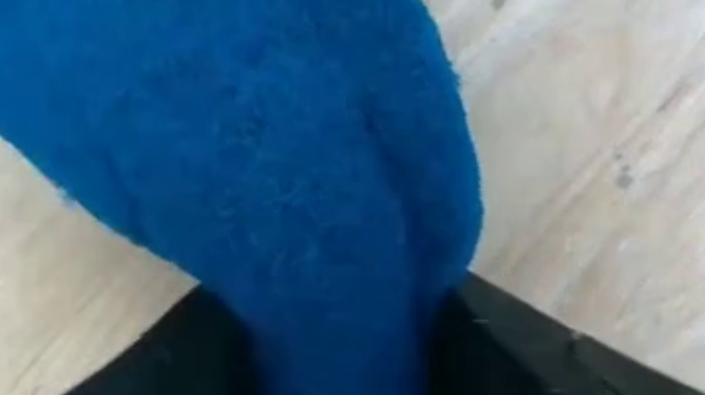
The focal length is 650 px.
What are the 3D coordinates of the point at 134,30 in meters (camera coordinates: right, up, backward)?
(-0.025, 0.019, -0.071)

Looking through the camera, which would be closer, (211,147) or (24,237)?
(211,147)

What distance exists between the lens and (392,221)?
80 mm

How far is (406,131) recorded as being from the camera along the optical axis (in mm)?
79

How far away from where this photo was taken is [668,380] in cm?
6.9

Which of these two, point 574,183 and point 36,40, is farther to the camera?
point 574,183

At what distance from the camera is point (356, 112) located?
0.08 meters

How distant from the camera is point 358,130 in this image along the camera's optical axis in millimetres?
77

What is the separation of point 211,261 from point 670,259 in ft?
0.26

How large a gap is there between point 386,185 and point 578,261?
48 mm

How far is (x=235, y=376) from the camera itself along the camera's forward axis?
0.257ft

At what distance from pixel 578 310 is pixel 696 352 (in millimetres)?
22

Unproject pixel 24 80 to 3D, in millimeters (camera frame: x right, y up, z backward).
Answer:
(-39, 14, -71)

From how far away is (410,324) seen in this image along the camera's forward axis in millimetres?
86

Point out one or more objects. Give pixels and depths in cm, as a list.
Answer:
- blue sponge [350, 294]: 8.0 cm

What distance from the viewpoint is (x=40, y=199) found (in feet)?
0.33

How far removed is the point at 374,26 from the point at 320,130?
1.4 centimetres
